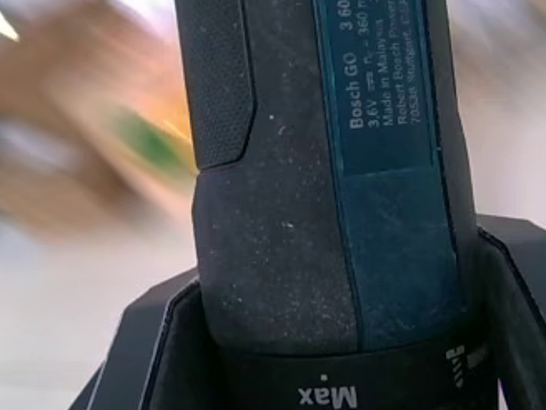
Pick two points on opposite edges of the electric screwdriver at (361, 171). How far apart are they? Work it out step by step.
True size ~ 3.2 cm
Opposite edges: (195, 192), (466, 159)
Size in the image = sqrt((466 - 195)**2 + (192 - 159)**2) = 273 px
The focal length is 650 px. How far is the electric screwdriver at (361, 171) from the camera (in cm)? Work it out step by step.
Depth = focal length * true size / size in the image = 650 * 3.2 / 273 = 7.6 cm
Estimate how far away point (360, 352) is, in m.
0.072
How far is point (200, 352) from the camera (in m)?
0.079
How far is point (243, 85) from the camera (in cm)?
7.3
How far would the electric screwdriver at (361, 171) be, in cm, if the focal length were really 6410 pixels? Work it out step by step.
Depth = focal length * true size / size in the image = 6410 * 3.2 / 273 = 75.1 cm
